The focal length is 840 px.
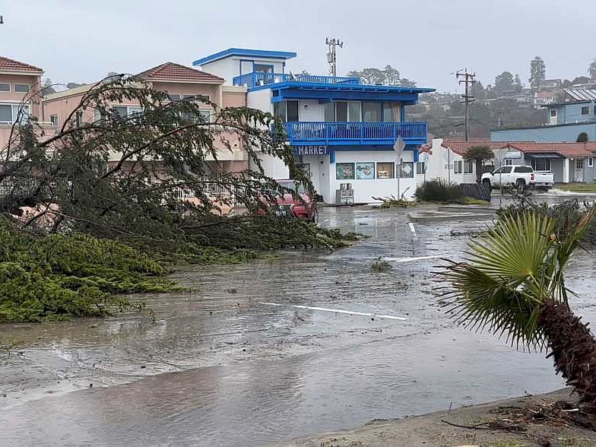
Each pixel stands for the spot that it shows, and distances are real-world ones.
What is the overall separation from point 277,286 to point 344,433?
762 centimetres

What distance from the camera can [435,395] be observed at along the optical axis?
745cm

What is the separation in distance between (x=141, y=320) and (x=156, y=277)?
10.3ft

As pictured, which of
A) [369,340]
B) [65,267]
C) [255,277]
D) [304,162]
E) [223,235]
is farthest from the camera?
[304,162]

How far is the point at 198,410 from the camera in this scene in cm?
691

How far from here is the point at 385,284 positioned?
45.2 ft

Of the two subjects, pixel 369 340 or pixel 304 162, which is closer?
pixel 369 340

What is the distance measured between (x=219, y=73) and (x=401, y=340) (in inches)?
1860

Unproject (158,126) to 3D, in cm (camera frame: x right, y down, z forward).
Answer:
(-283, -196, 1699)

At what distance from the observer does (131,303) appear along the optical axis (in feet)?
38.6

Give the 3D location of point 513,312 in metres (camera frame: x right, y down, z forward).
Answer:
(1.59, 0.66, 6.25)

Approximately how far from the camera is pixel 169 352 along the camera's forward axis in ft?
29.5

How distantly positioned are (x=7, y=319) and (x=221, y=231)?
7.61 m

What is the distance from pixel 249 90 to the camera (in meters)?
46.8

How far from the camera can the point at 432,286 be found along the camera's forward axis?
13.6m

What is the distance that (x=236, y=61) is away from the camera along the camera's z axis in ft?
175

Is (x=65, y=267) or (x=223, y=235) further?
(x=223, y=235)

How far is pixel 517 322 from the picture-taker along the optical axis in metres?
6.29

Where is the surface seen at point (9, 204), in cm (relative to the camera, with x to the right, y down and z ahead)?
(-550, -37, 1593)

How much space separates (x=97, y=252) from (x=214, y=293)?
6.45 feet

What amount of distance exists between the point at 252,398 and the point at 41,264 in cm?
603

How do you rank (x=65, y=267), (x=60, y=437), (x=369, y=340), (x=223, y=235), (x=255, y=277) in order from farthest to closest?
(x=223, y=235)
(x=255, y=277)
(x=65, y=267)
(x=369, y=340)
(x=60, y=437)

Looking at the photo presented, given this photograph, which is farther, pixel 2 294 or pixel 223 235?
pixel 223 235
